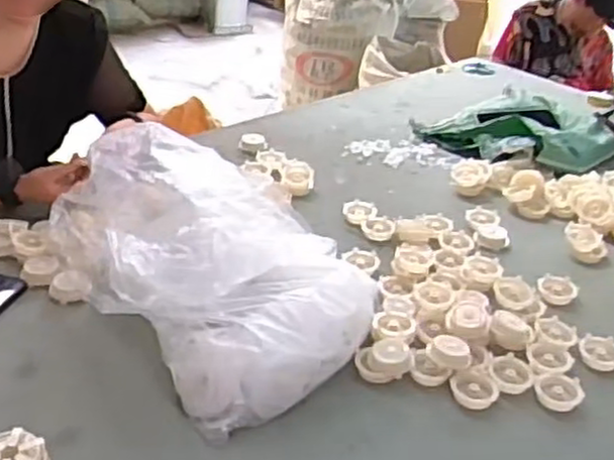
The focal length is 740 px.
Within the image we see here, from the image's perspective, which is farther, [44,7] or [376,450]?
[44,7]

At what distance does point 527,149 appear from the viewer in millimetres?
1357

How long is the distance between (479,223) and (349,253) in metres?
0.240

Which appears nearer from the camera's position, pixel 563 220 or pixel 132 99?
pixel 563 220

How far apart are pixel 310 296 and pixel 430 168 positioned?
58.9 cm

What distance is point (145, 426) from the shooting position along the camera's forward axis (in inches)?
30.96

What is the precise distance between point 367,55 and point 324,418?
1982 mm

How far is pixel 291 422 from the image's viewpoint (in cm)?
80.4

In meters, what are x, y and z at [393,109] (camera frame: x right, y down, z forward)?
(0.192, -0.268, 1.640)

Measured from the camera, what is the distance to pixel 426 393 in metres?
0.856

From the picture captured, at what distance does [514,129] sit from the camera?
4.535 ft

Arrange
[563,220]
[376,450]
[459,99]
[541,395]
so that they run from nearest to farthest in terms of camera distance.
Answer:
[376,450]
[541,395]
[563,220]
[459,99]

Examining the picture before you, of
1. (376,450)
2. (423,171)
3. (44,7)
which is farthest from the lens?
(423,171)

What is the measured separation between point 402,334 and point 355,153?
0.588m

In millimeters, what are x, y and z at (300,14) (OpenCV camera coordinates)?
(-24, -806, 2756)

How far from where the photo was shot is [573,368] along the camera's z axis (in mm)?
890

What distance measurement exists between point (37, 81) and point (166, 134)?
1.279ft

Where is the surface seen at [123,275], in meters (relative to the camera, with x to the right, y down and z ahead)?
(-0.195, 0.049, 0.782)

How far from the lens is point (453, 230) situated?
1.171 meters

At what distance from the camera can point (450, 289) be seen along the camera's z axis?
100.1cm

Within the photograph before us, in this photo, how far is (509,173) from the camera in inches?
50.85

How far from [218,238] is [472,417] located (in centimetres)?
35.6

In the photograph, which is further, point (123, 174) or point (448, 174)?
point (448, 174)
